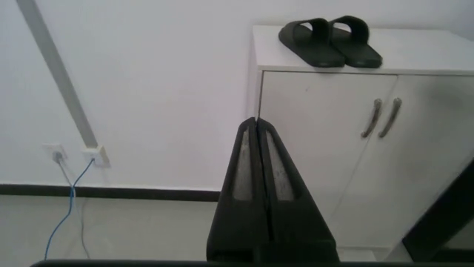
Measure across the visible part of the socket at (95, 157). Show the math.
Real size ≈ 6.5 cm
Endpoints: (86, 159), (106, 155)
Size in the image = sqrt((106 - 86)^2 + (159 - 155)^2) = 20 px
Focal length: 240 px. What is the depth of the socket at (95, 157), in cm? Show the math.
Distance from the camera = focal length * real size / size in the image = 240 * 6.5 / 20 = 78.0 cm
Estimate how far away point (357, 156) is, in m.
0.473
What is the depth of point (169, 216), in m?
0.854
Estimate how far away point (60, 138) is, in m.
0.733
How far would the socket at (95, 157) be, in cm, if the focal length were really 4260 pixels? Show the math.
Distance from the camera = focal length * real size / size in the image = 4260 * 6.5 / 20 = 1384.5 cm
